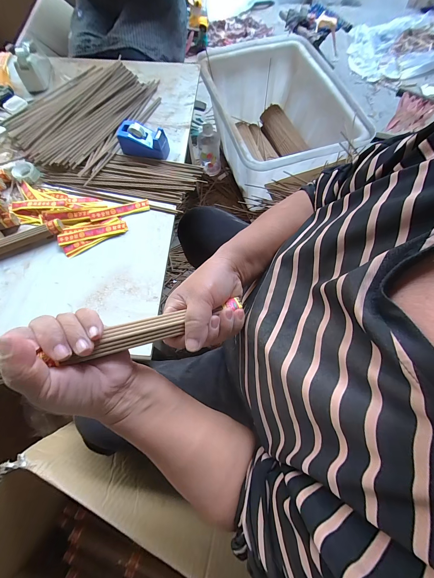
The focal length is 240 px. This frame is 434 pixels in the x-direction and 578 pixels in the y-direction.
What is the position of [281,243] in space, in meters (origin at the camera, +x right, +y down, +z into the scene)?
(0.081, -0.057, 0.298)

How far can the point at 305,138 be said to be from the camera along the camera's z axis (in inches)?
37.18

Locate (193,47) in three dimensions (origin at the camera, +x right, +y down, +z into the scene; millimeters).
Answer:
(-131, -1326, 1296)

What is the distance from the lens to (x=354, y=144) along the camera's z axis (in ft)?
2.35

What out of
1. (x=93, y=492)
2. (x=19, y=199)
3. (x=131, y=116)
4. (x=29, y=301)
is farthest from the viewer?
(x=131, y=116)

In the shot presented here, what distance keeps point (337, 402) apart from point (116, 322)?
363 millimetres

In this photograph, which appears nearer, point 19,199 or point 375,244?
point 375,244

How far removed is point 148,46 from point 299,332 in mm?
941

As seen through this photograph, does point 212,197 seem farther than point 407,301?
Yes

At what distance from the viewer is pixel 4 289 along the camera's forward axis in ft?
1.43

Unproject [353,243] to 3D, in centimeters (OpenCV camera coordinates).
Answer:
(11.3, -3.7, 19.5)

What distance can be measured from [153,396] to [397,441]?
18.9 cm

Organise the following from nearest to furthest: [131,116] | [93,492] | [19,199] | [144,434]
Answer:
1. [144,434]
2. [93,492]
3. [19,199]
4. [131,116]

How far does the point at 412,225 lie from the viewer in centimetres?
16.7

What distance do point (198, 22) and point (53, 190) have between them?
1416 mm

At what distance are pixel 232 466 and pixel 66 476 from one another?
0.30 m

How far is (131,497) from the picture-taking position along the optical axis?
14.47 inches

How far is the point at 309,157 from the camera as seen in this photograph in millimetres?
694

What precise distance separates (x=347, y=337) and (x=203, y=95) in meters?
1.42

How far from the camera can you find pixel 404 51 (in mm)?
1299

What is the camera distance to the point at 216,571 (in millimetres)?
324

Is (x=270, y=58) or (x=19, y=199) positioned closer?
(x=19, y=199)

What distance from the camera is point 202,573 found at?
1.041ft
